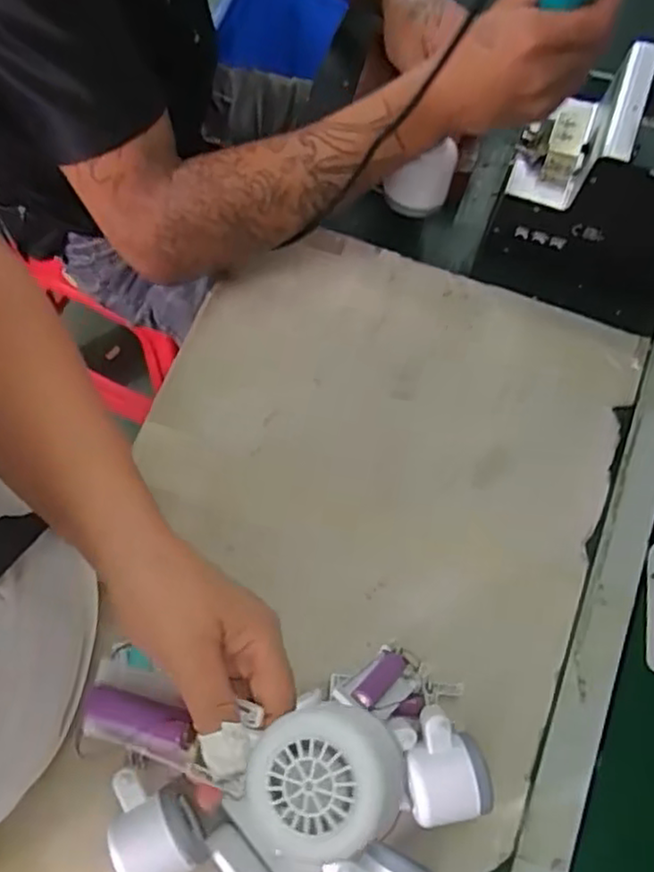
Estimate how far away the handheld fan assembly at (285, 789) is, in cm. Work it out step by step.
Opposite edges: (83, 733), (406, 795)
Real size ~ 14.7 cm
Apparent size = sqrt((406 - 83)**2 + (795 - 733)**2) = 329 px
Focal length ~ 690 px
Distance from the camera = focal length * real size / apparent size = 690 * 14.7 / 329 = 30.8 cm
